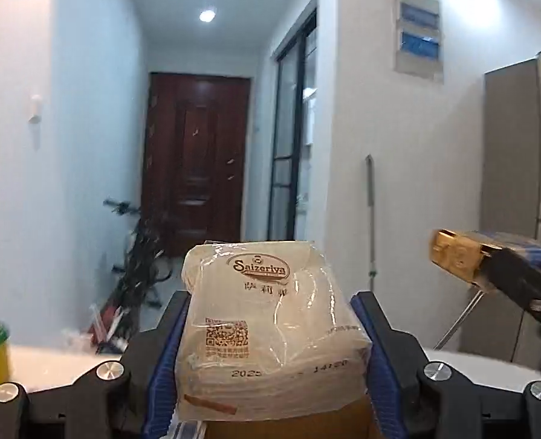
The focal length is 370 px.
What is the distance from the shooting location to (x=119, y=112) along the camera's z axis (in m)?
2.679

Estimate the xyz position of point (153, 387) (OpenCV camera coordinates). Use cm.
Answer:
(-2.5, 3.6, 7.0)

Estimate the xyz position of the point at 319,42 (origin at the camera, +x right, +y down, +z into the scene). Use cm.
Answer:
(26.5, -95.7, 184.3)

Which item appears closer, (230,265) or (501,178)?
(230,265)

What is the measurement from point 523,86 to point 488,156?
0.465 meters

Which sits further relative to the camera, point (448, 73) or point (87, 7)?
point (448, 73)

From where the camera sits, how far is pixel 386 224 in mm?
1754

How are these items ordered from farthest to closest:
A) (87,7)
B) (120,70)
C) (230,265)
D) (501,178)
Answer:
(120,70), (501,178), (87,7), (230,265)

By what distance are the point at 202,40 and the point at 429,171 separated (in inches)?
112.23

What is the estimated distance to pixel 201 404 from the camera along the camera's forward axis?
8.8 centimetres

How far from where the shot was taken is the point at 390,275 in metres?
1.786

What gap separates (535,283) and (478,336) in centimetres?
206.2

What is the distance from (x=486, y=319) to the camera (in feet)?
5.689

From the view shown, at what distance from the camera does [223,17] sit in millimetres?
2941

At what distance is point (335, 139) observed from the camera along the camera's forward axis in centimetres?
166.5

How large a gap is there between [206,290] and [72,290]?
1.958 metres

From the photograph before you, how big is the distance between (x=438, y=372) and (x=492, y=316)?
205.3 cm

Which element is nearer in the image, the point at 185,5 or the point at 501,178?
the point at 501,178

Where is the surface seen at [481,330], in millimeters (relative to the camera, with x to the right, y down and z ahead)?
(1169, 631, 1768)

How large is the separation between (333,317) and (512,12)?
273.2cm

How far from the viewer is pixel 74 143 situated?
5.600 feet

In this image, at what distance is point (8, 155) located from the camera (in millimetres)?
1001

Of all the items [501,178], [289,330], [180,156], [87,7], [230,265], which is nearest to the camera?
[289,330]
